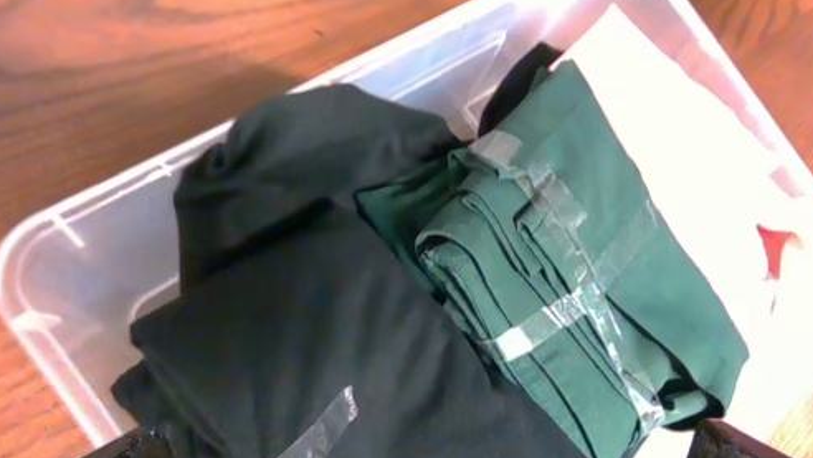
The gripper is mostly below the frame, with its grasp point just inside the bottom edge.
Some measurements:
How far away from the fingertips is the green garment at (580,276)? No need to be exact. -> approx. 0.16 metres
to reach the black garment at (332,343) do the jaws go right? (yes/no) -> no
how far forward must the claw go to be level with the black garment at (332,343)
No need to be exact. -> approx. 0.11 metres
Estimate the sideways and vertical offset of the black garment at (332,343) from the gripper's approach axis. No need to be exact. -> left: 0.03 metres / down: 0.05 metres
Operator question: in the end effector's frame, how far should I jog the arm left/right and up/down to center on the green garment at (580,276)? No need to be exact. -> right: 0.07 metres / down: 0.04 metres
